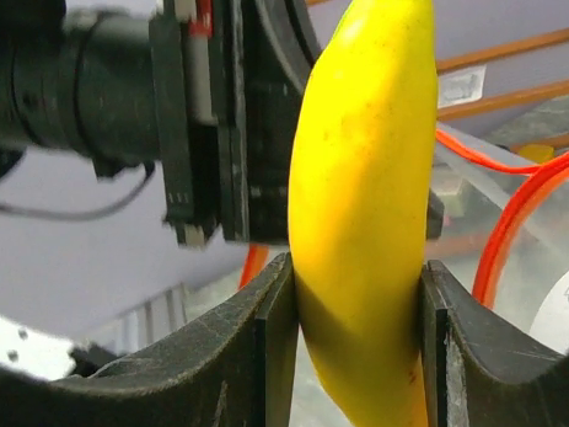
[request] Between pixel <224, 198> and pixel <227, 390>, what's closest to the camera?
[reply] pixel <227, 390>
[request] What is the depth separation between pixel <407, 154> and pixel <123, 239>, the farther of the two in centimeters? Digits only.
[reply] 59.9
[request] From the camera, how far is pixel <467, 17> in centimeters? Digits only.
[reply] 69.2
[request] What is the depth value of pixel <449, 54> in centimeters? Digits only.
[reply] 70.9
[request] What depth does the camera see pixel <449, 49> at in centimeters? Digits only.
[reply] 70.6
